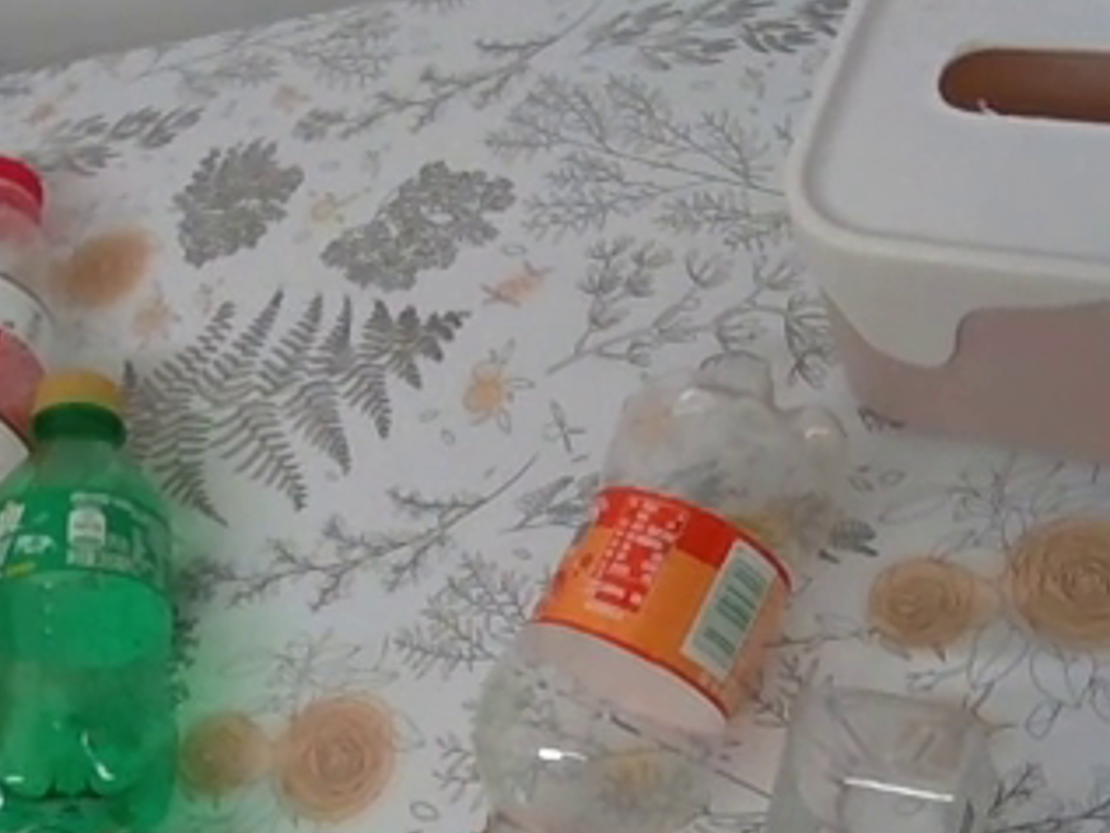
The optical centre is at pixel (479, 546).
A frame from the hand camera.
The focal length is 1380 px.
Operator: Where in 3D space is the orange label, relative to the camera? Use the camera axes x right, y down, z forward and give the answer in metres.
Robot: (0.046, 0.009, 0.338)
